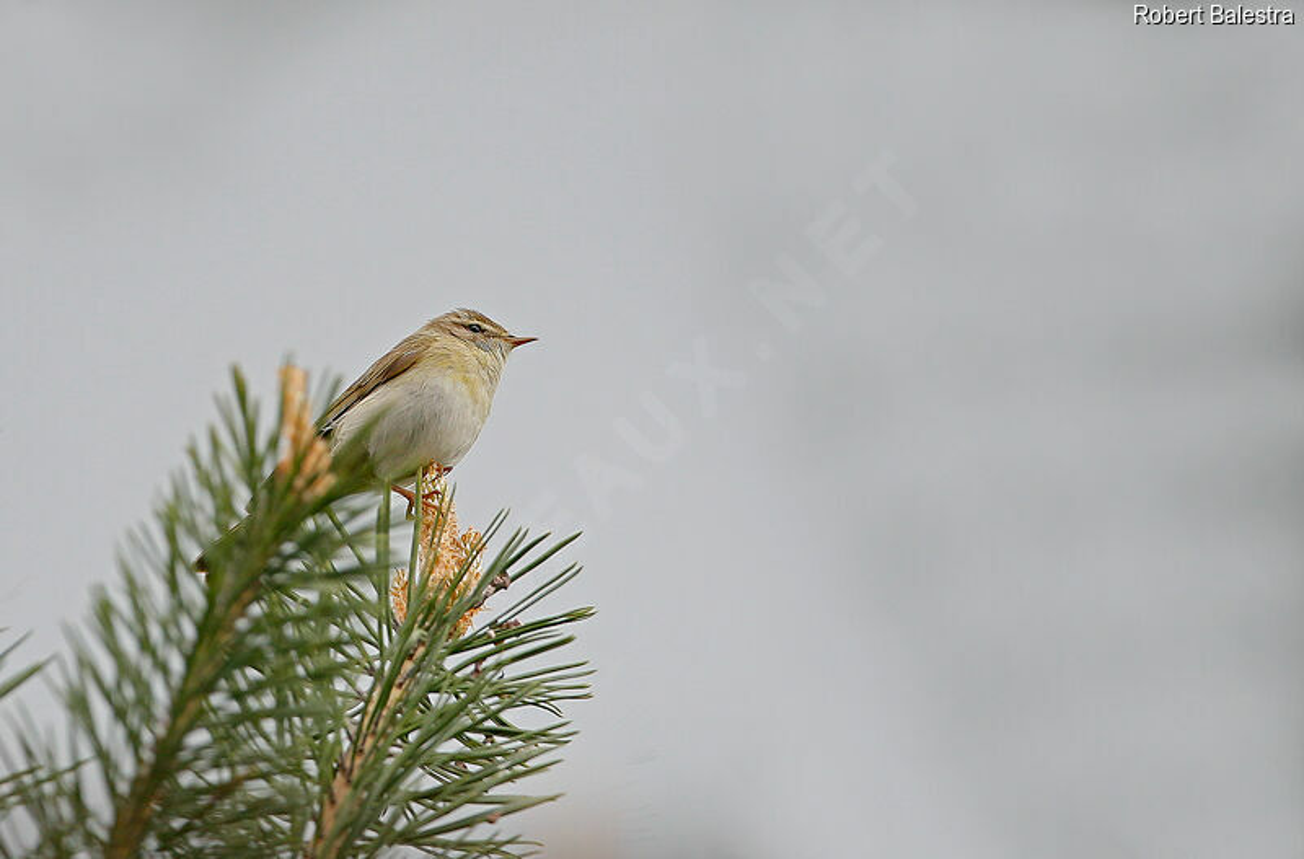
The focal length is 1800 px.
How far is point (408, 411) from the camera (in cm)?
46.5
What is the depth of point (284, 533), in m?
0.25
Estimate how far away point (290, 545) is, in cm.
24.8
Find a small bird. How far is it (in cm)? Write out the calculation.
Position in the image: (419, 401)
Edge pixels: (201, 571), (504, 330)
Apparent size = √((504 − 201)² + (571 − 330)²) = 387 px
Actual size ≈ 10.3 cm
Depth = focal length × actual size / apparent size = 1800 × 10.3 / 387 = 47.9 cm
